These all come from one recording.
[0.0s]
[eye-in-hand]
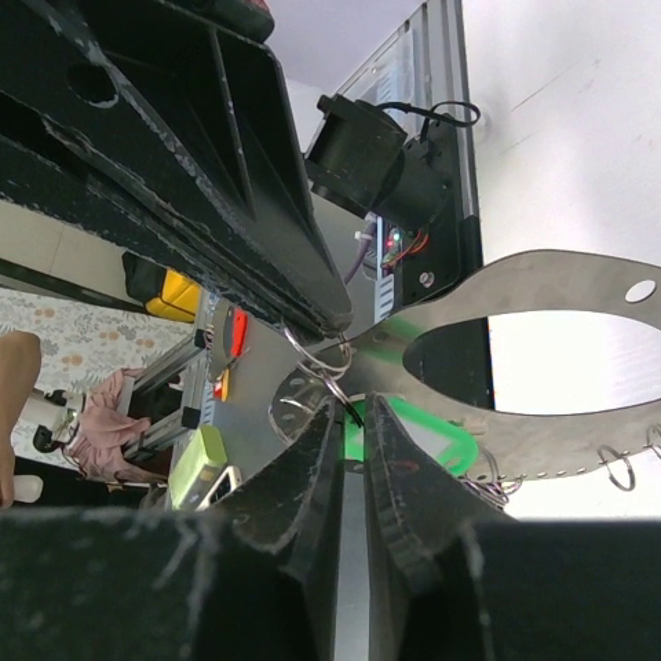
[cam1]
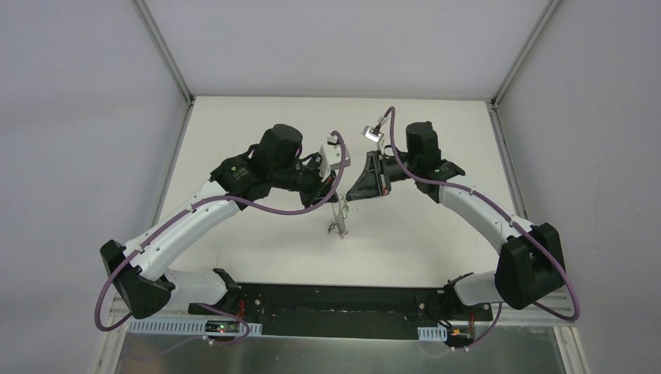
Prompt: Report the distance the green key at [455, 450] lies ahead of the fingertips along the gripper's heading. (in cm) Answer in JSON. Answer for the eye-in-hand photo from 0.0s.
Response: {"value_cm": 1.3}

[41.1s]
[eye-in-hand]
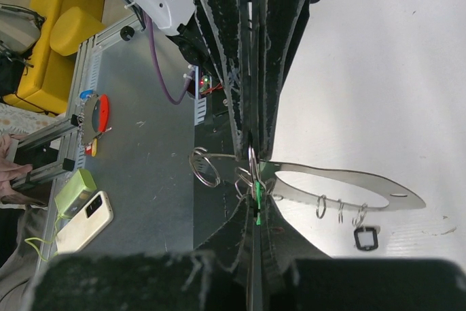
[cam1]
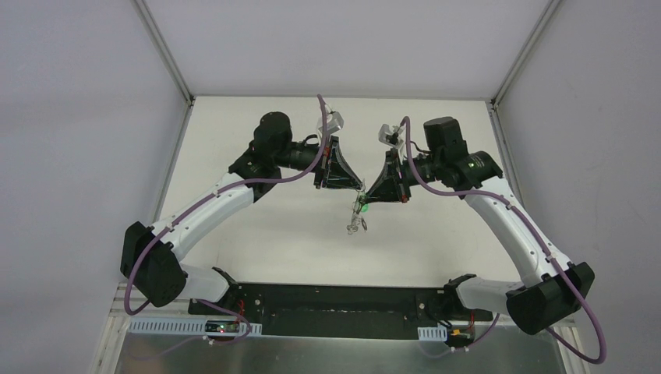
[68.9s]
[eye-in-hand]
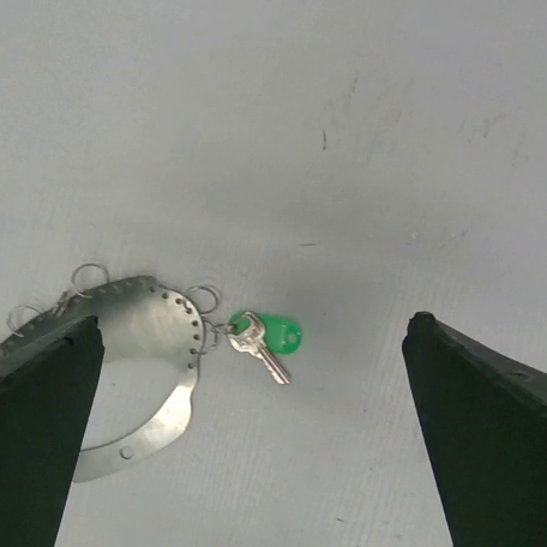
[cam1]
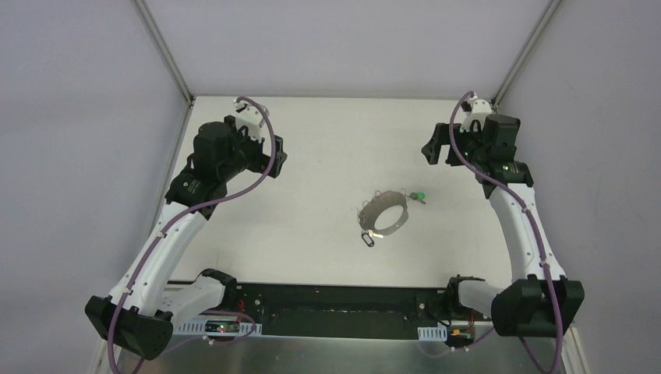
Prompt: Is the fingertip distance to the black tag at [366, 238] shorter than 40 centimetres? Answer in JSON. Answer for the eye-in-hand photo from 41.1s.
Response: {"value": true}

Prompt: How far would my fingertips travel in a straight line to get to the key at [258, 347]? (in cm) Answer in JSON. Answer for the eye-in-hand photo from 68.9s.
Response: {"value_cm": 19.4}

